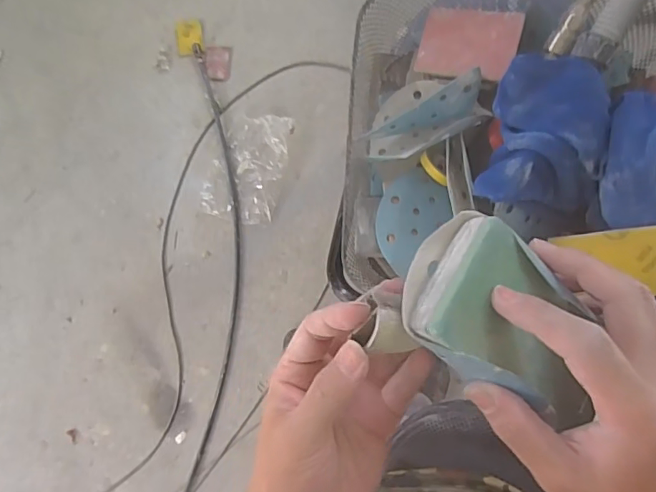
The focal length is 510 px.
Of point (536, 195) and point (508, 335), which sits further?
point (536, 195)

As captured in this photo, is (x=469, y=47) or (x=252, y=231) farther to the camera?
(x=252, y=231)

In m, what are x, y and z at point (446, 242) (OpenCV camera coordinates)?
(0.063, -0.002, 0.268)

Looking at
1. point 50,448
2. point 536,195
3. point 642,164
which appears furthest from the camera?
point 50,448

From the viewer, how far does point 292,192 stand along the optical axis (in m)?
1.40

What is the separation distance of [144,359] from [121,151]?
592 mm

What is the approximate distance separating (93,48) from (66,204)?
463 millimetres

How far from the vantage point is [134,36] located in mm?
1483

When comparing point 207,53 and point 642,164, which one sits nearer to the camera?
point 642,164

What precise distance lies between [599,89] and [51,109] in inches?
58.29

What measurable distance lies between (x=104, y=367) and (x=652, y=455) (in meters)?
1.41

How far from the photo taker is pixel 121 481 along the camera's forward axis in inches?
52.86

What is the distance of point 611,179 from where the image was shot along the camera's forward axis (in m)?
0.49

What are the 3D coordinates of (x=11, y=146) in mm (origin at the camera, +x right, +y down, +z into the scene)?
(-930, -290, 1502)

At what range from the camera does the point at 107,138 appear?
1.46 meters

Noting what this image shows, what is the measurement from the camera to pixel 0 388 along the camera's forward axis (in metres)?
1.38

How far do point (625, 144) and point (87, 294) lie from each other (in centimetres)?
134.3

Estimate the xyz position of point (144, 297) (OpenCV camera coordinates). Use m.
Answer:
(-0.508, 0.142, 1.401)

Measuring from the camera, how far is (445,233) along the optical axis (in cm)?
26.8

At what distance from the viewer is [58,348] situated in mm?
1391

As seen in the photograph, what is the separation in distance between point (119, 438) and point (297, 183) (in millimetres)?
843

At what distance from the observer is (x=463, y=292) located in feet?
0.79

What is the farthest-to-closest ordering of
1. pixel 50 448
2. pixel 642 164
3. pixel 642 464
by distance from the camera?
pixel 50 448
pixel 642 164
pixel 642 464
